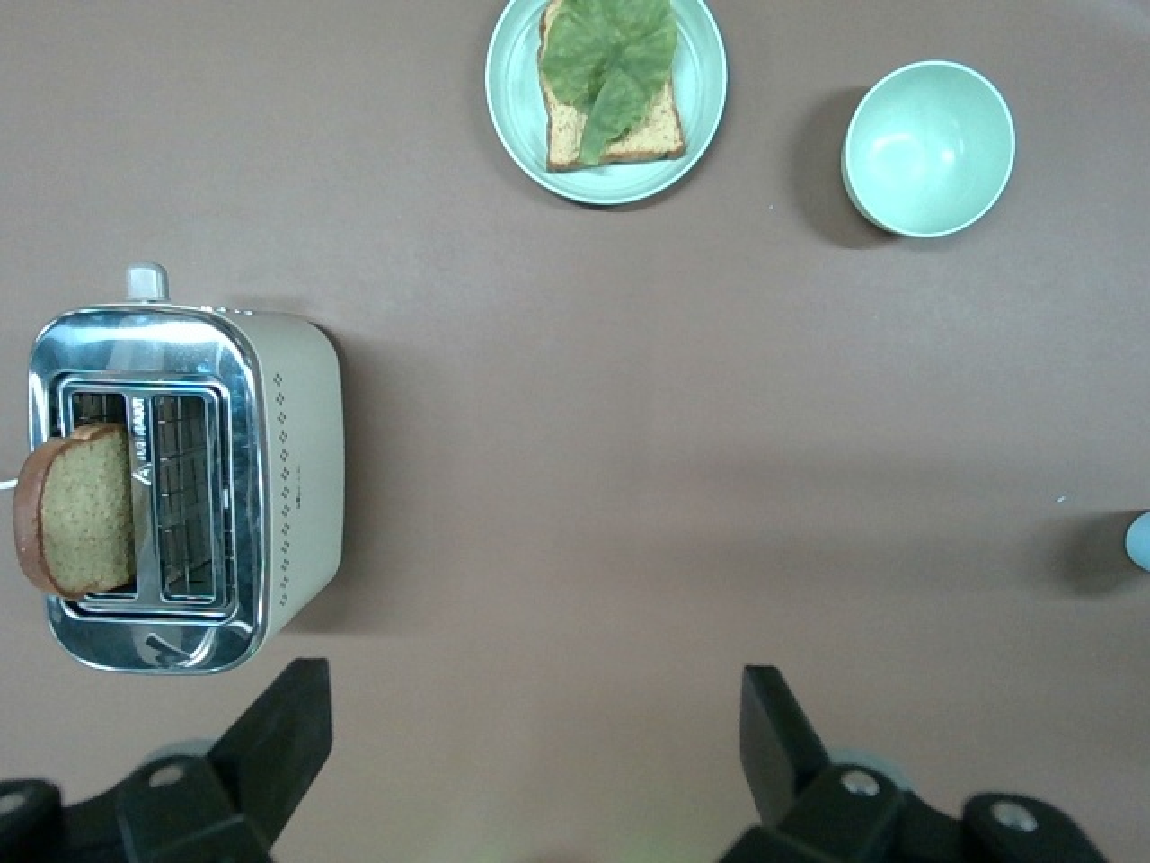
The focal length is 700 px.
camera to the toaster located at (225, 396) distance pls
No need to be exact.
45 cm
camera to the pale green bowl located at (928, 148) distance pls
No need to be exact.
59 cm
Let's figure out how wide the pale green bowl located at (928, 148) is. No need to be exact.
13 cm
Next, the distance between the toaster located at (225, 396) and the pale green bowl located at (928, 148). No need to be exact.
58 cm
